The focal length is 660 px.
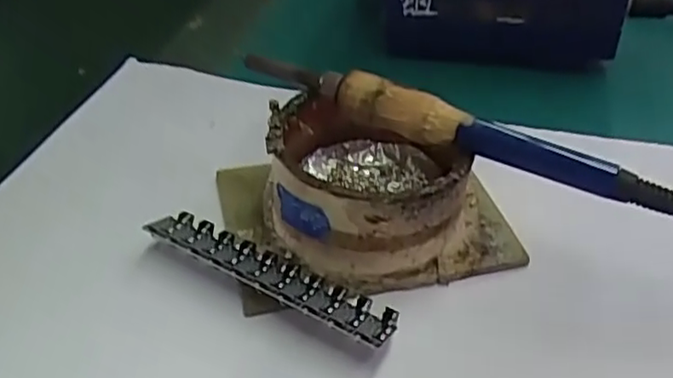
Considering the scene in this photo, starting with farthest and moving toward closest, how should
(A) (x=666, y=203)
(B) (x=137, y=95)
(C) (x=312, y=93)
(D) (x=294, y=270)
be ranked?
1. (B) (x=137, y=95)
2. (C) (x=312, y=93)
3. (D) (x=294, y=270)
4. (A) (x=666, y=203)

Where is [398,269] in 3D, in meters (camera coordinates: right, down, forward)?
(0.025, 0.032, 0.268)

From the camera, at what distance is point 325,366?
0.246m

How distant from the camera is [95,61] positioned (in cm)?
39.8

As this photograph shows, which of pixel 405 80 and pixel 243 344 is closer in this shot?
pixel 243 344

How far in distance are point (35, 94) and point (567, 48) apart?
32.2 centimetres

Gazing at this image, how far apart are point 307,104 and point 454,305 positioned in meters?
0.106

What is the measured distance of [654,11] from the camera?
39.5 cm

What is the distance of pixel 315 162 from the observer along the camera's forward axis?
0.316 meters

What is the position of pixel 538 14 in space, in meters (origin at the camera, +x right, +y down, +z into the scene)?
(0.118, -0.102, 0.389)

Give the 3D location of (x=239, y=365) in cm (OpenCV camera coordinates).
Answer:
(-3.6, 6.5, 24.6)

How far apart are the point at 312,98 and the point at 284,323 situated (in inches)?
3.89

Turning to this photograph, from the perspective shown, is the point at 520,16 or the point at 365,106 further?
the point at 520,16

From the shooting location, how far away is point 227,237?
276 mm

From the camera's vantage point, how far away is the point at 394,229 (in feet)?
0.831

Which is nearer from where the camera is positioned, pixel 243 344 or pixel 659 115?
pixel 243 344

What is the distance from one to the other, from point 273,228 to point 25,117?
0.194 meters

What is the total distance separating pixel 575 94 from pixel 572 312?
19.5cm

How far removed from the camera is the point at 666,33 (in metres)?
0.417

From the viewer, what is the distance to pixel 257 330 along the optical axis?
25.4cm

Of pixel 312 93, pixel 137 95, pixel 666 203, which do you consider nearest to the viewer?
pixel 666 203

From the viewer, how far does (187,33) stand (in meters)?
0.438

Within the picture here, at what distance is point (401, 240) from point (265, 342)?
6.5cm
